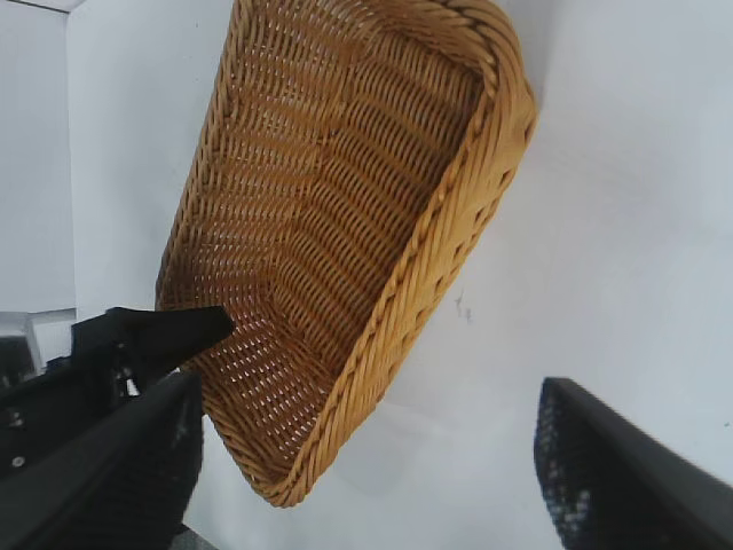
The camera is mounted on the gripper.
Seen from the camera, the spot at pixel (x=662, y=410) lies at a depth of 0.27 metres.
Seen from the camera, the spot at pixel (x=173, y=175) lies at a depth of 0.54 metres.
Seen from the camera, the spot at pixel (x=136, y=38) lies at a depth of 0.58 metres.
